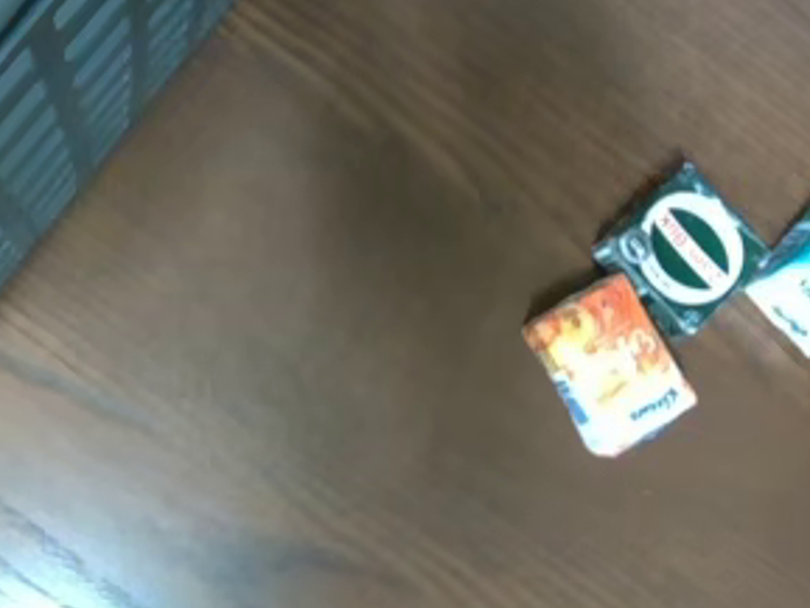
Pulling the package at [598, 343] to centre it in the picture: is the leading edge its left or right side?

left

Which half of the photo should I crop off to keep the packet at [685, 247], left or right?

left

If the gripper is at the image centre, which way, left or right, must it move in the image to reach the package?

right

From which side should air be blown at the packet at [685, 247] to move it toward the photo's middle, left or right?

right

